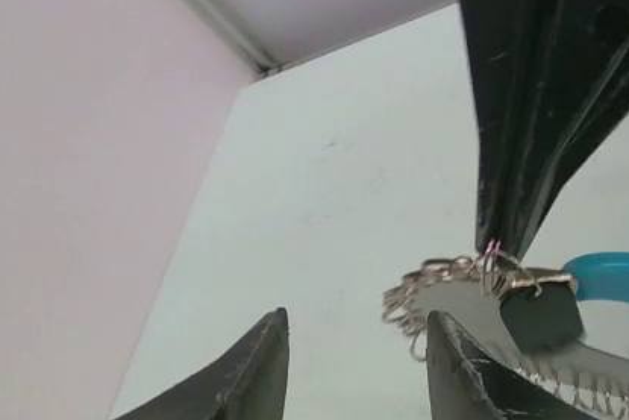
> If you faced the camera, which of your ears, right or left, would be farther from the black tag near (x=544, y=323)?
right
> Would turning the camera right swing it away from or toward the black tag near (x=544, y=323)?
toward
